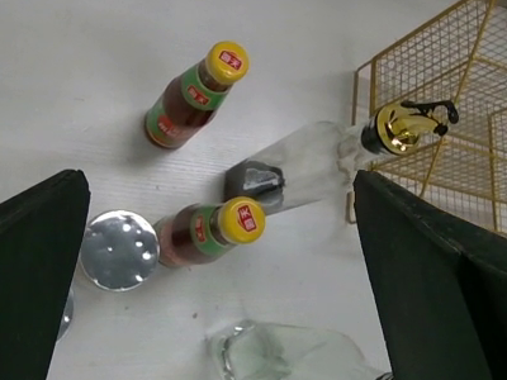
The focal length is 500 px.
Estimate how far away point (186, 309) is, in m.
0.50
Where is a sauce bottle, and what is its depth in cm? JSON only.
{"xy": [192, 98], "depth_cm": 42.5}
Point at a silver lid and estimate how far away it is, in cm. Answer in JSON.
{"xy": [118, 247], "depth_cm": 35.2}
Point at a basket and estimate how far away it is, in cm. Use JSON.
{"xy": [473, 171], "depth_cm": 71.8}
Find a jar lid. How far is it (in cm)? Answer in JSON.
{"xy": [226, 62], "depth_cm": 38.3}
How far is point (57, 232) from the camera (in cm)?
12.5
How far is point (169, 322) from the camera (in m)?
0.49
